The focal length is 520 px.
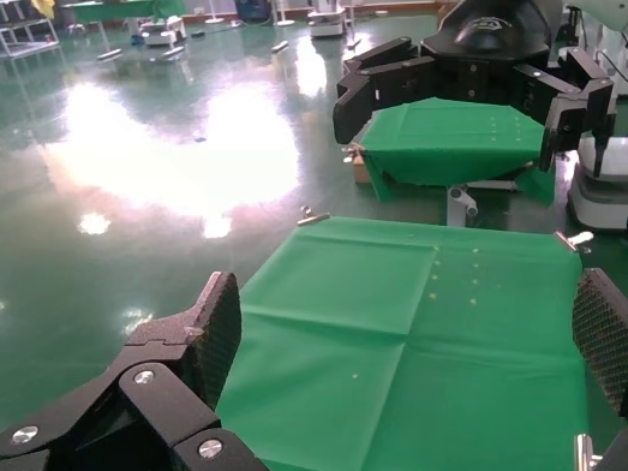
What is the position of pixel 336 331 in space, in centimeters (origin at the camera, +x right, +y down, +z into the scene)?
(3.7, 15.0, 81.4)

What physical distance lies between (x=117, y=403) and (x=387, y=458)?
1.858ft

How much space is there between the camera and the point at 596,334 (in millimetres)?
135

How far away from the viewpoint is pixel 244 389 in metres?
0.722

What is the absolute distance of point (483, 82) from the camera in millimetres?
314

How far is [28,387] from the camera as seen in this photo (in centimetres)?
151.2

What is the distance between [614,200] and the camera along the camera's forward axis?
5.939 ft

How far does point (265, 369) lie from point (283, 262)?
26.6cm

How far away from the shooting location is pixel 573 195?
6.341ft

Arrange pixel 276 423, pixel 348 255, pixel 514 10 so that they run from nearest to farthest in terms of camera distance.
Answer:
pixel 514 10 < pixel 276 423 < pixel 348 255

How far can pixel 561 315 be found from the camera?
80.6 centimetres

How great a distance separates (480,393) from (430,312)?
0.595ft

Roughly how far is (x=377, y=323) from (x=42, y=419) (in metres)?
0.744

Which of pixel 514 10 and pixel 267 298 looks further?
pixel 267 298

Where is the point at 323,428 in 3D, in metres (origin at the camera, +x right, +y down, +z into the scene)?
(0.013, 0.246, 0.658)

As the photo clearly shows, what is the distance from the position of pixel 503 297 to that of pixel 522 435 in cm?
28.8

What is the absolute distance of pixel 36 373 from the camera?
5.114 feet

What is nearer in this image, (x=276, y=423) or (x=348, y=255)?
(x=276, y=423)

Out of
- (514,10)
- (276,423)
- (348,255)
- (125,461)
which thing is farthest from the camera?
(348,255)

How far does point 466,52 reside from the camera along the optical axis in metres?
0.311

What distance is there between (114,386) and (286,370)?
2.147 feet

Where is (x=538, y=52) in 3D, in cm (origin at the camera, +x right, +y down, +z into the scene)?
(13.6, -11.1, 30.8)
